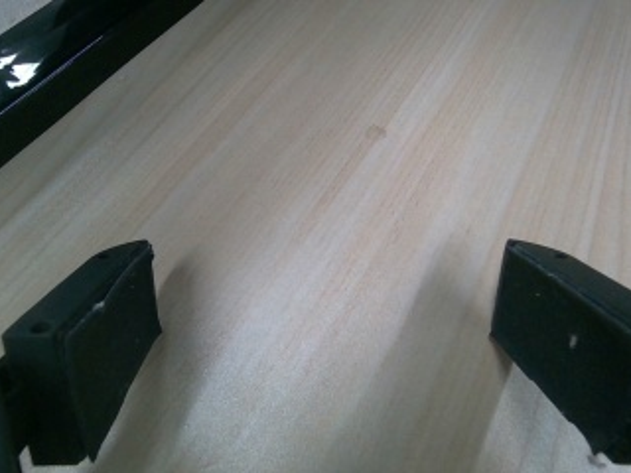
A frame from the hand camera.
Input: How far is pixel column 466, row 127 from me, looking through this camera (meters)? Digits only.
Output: 0.137
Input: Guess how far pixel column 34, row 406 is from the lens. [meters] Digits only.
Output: 0.059
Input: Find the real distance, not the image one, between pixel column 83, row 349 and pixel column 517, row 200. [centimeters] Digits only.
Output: 11.4
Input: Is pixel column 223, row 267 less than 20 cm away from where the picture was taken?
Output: yes
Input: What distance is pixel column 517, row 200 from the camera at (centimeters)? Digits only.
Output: 12.5
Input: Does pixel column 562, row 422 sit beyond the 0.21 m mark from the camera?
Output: no
